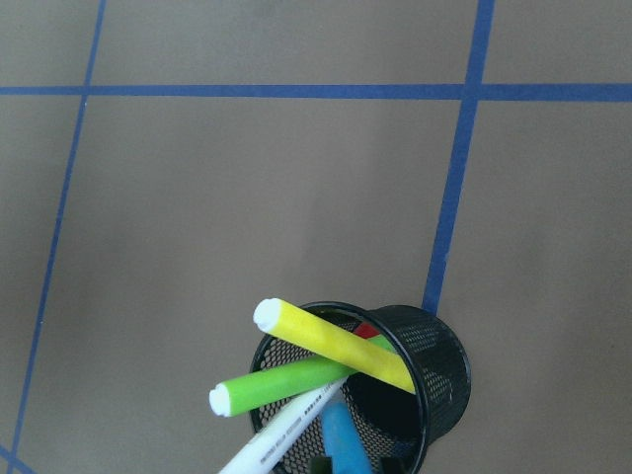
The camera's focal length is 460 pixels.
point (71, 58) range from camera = 21 inches
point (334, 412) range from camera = 9 inches
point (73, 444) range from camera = 18 inches
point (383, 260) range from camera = 12 inches
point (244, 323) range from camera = 14 inches
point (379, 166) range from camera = 12 inches
